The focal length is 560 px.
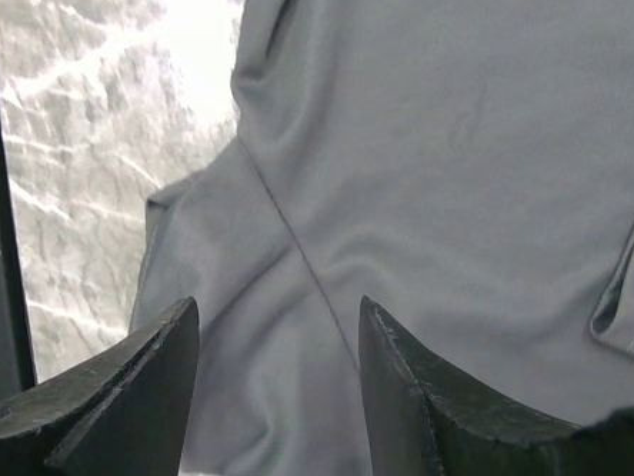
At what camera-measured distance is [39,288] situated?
24.9cm

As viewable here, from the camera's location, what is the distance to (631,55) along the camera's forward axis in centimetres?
22.2

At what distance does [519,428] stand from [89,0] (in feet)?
0.798

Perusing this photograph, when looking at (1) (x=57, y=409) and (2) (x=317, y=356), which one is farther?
(2) (x=317, y=356)

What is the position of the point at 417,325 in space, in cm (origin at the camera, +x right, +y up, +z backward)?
(4.1, -3.6, -23.3)

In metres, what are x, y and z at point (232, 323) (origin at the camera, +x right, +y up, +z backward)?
(-0.034, -0.034, -0.220)

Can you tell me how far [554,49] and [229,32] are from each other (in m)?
0.131

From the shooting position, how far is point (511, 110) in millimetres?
227

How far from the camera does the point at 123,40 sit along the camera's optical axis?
238mm

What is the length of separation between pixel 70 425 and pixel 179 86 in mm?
191

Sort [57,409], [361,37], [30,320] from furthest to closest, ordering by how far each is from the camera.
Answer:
[30,320], [361,37], [57,409]

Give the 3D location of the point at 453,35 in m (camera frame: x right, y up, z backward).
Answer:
(0.054, 0.081, -0.226)

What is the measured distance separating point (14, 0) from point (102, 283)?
12.9cm

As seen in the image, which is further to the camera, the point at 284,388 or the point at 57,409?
the point at 284,388

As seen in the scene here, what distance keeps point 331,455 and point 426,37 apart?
17.6 cm

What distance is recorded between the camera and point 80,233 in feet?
0.805

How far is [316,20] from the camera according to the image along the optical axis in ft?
0.736

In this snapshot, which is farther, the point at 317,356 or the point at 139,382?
the point at 317,356

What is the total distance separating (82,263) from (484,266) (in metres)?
0.174

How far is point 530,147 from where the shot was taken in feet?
0.745

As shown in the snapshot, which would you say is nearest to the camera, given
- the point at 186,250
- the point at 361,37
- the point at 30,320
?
the point at 186,250

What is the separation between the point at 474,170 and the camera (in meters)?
0.230

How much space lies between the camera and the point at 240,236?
215 millimetres
